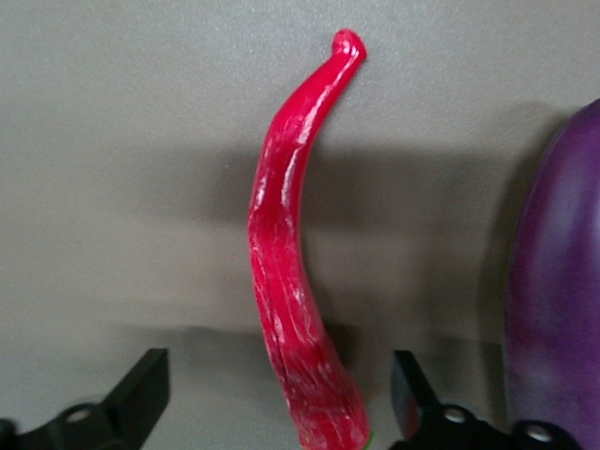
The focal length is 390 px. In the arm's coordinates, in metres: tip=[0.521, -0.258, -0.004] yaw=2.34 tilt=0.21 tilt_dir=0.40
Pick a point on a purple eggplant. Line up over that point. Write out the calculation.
Purple eggplant: at (570, 288)
Where the gripper would land: (281, 360)
Error right in the picture ~ 0.095 m
Error up in the picture ~ 0.049 m
Picture right, in the arm's axes = (cos(yaw), sin(yaw)) = (cos(2.34), sin(2.34)) = (-0.696, 0.718)
Picture up, in the arm's axes = (-sin(yaw), cos(yaw)) = (-0.718, -0.696)
Move = error right * picture right + error up * picture up = 0.095 * (-0.696, 0.718) + 0.049 * (-0.718, -0.696) = (-0.101, 0.034) m
New position = tip + move = (0.521, -0.258) + (-0.101, 0.034) = (0.420, -0.224) m
Distance to move = sqrt((-0.101)**2 + 0.034**2) = 0.107 m
Already lined up (within 0.02 m)? 0.107 >= 0.02, so no
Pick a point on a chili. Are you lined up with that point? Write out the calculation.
Chili: at (293, 268)
Where the gripper would land: (281, 360)
Error right in the picture ~ 0.007 m
Error up in the picture ~ 0.046 m
Picture right, in the arm's axes = (cos(yaw), sin(yaw)) = (cos(2.34), sin(2.34)) = (-0.696, 0.718)
Picture up, in the arm's axes = (-sin(yaw), cos(yaw)) = (-0.718, -0.696)
Move = error right * picture right + error up * picture up = 0.007 * (-0.696, 0.718) + 0.046 * (-0.718, -0.696) = (-0.038, -0.027) m
New position = tip + move = (0.521, -0.258) + (-0.038, -0.027) = (0.483, -0.285) m
Distance to move = sqrt((-0.038)**2 + (-0.027)**2) = 0.047 m
Lined up (within 0.02 m)? 0.047 >= 0.02, so no
